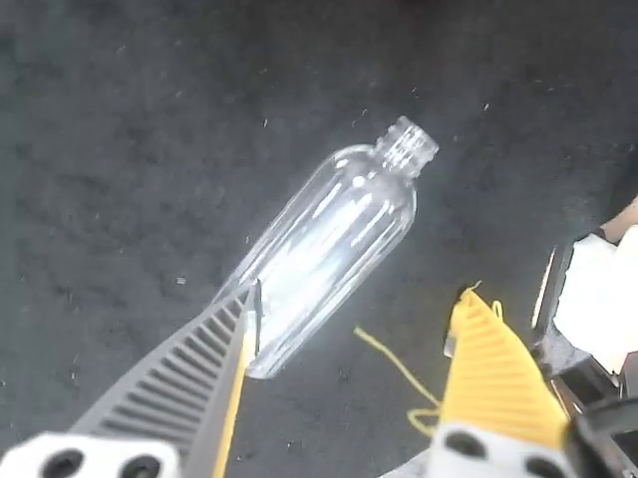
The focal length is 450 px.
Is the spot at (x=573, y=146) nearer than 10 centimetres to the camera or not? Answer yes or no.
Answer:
No.
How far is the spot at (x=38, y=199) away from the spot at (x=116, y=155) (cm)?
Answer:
3.9
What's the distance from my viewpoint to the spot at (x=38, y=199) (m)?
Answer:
0.188
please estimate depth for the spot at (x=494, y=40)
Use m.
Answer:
0.171
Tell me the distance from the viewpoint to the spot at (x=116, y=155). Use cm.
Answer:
18.2
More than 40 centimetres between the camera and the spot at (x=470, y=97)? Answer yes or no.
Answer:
No.
